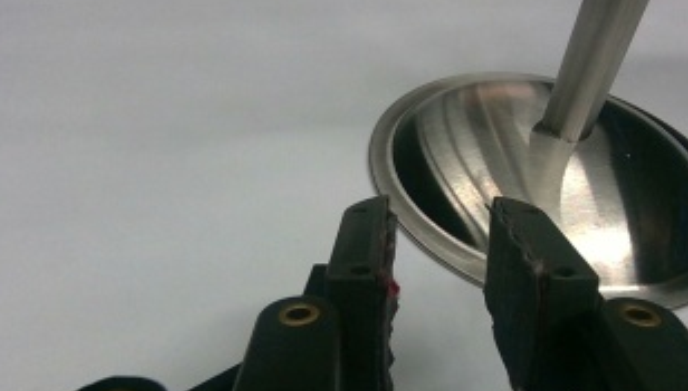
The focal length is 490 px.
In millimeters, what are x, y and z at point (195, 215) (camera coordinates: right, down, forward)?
(-51, 7, 173)

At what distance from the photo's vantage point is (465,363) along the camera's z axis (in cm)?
12.9

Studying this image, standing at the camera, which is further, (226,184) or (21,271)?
(226,184)

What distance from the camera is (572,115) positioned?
0.542 ft

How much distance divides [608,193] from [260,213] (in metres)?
0.129

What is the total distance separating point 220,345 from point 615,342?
0.342ft

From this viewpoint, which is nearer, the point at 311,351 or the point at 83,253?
the point at 311,351

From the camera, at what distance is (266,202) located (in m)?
0.178

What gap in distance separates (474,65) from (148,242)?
184 millimetres

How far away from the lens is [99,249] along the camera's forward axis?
16.2cm

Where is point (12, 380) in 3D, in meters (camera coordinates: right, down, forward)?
(-0.083, 0.047, 0.128)

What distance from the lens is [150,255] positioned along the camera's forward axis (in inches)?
6.28

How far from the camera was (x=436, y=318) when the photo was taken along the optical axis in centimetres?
14.0

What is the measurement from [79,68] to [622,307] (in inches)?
9.98

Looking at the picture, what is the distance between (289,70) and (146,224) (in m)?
0.113

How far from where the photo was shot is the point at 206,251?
0.160m

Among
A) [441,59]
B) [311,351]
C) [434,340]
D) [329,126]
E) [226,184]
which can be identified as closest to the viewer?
[311,351]

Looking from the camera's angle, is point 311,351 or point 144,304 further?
point 144,304

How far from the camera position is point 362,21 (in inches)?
11.56

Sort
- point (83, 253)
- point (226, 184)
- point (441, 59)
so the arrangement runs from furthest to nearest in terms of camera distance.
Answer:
point (441, 59)
point (226, 184)
point (83, 253)

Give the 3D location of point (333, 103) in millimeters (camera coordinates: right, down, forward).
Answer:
(-4, -42, 226)

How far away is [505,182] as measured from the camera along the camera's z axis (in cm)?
17.9

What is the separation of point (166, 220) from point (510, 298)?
0.410ft
